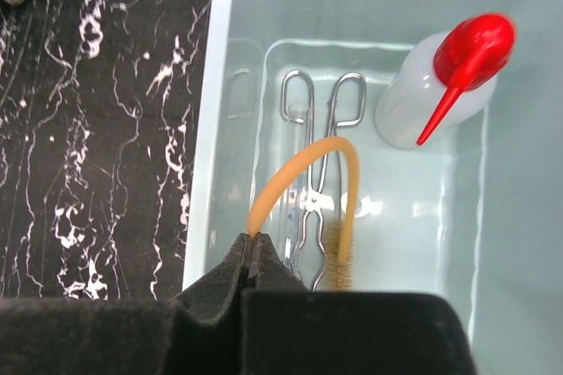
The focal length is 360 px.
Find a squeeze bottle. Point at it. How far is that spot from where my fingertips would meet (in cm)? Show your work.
Where the fingertips would meet: pixel (252, 241), depth ≈ 14.9 cm
Squeeze bottle: pixel (427, 85), depth ≈ 21.8 cm
Ahead = object depth - fingertip depth = 21.8 - 14.9 = 6.9 cm
Right of the fingertips ≈ 10.5 cm
Down from the fingertips ≈ -8.8 cm
Distance = √(ahead² + right² + down²) = √(6.9² + 10.5² + (-8.8)²) = 15.3 cm
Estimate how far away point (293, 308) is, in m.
0.033
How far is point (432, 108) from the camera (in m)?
0.225
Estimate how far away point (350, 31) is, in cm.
27.5
